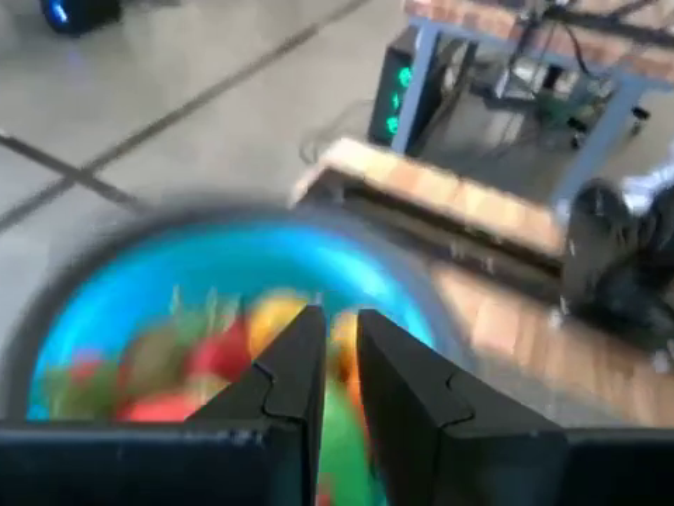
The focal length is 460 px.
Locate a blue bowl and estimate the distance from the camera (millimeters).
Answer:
(86,316), 214 millimeters

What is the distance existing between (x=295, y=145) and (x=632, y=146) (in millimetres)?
1813

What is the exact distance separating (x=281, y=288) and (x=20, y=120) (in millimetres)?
2539

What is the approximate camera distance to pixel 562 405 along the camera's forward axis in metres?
0.358

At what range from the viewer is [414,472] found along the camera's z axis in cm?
7.0

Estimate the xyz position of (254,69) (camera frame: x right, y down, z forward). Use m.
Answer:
(-0.514, -1.139, 2.795)

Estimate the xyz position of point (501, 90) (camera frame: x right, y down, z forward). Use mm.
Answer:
(819, -812, 2347)

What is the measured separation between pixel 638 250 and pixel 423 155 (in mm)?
1703

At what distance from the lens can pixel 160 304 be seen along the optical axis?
0.245 metres

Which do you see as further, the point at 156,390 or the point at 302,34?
the point at 302,34

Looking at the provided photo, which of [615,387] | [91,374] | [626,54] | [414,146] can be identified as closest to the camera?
[91,374]

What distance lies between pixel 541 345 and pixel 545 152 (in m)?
2.042

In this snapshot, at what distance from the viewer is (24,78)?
2.427 metres

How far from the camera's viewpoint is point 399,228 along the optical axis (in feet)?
1.884

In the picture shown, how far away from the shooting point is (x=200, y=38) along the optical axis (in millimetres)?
3044

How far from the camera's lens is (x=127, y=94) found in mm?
2431

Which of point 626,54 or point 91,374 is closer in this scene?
point 91,374

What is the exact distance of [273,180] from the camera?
2.049 m
